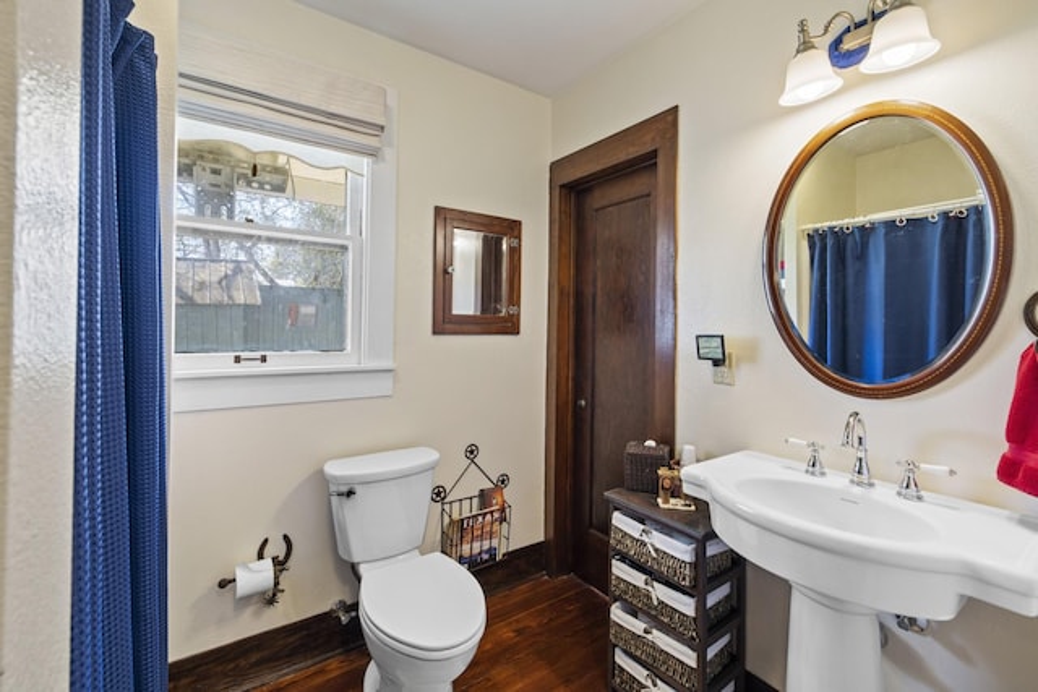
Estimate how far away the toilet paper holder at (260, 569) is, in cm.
174.5
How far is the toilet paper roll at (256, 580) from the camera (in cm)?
164.7
